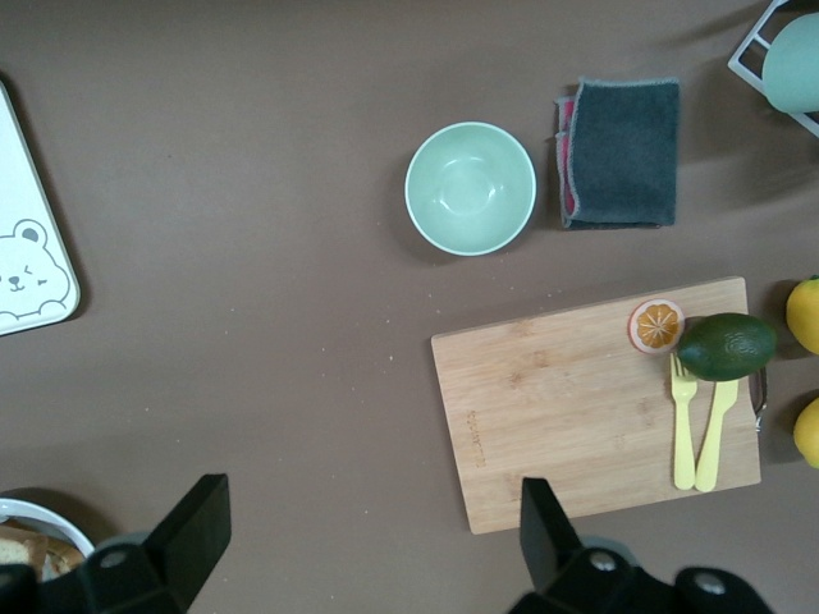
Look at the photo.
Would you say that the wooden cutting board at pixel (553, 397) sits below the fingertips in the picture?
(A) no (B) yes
(A) no
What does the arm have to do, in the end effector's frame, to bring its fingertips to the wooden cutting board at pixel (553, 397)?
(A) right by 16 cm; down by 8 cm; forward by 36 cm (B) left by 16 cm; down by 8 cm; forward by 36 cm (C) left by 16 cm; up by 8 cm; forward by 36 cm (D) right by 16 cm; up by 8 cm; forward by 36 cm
(A) right by 16 cm; down by 8 cm; forward by 36 cm
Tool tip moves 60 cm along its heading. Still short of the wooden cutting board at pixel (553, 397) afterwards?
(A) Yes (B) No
(B) No
